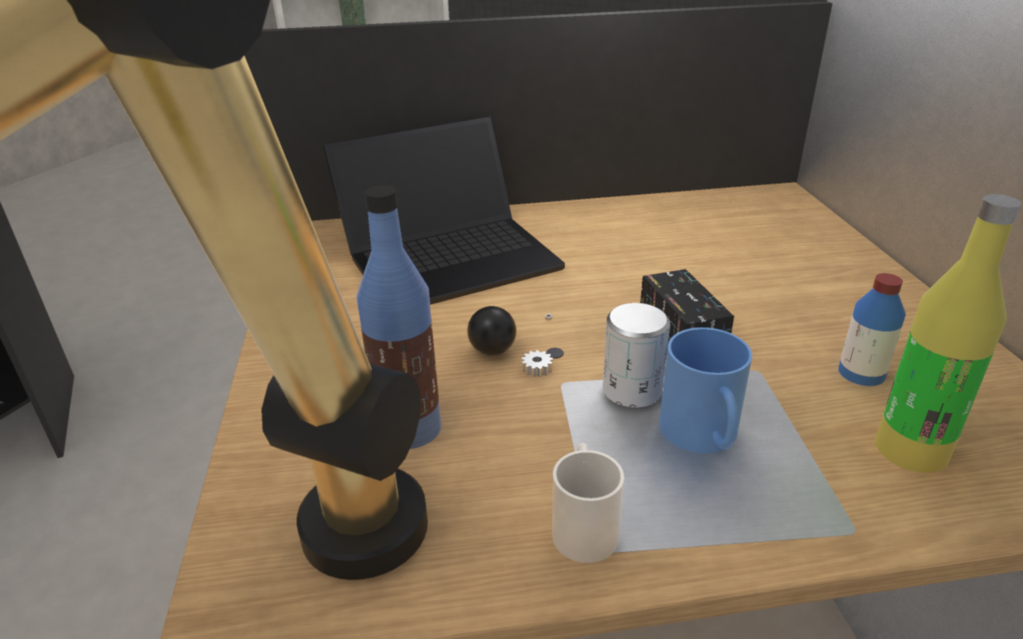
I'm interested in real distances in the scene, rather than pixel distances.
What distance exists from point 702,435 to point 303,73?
88.9 centimetres

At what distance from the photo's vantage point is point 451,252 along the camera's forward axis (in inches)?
48.59

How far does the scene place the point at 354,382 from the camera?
59.9 centimetres

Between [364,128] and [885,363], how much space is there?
0.912 m

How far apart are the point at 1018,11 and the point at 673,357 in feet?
2.096

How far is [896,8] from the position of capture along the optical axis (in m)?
1.144

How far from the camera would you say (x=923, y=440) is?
2.546 feet

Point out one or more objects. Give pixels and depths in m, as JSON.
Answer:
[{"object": "bottle", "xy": [873, 332], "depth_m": 0.887}]

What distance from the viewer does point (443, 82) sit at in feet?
4.204

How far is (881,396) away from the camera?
2.979ft

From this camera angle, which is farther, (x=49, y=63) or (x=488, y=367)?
(x=488, y=367)

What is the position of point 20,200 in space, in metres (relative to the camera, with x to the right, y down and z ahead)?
(-2.261, -0.550, 3.385)

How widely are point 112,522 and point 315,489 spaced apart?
1.260 meters

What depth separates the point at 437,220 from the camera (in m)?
1.289

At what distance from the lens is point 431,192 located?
4.209 ft

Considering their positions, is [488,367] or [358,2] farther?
[358,2]

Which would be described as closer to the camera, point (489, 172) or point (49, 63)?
point (49, 63)

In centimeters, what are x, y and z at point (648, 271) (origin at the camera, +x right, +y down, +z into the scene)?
(22.2, -7.8, 118.9)
